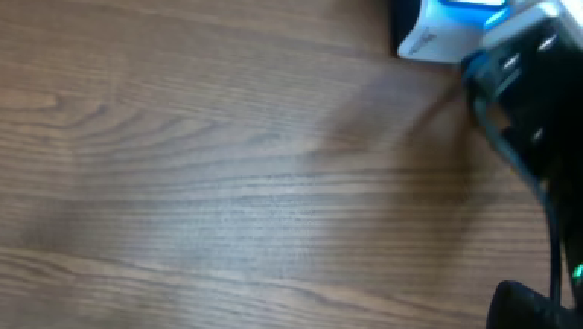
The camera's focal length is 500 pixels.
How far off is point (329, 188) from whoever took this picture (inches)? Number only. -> 16.9
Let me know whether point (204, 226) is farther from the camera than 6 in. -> Yes.
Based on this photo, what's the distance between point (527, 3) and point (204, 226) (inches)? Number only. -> 10.4
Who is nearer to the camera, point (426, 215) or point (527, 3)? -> point (527, 3)
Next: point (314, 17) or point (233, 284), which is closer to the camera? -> point (233, 284)
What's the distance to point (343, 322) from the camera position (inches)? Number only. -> 16.1
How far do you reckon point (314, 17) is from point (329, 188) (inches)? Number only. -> 6.3
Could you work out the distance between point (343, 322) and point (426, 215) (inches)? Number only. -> 4.6
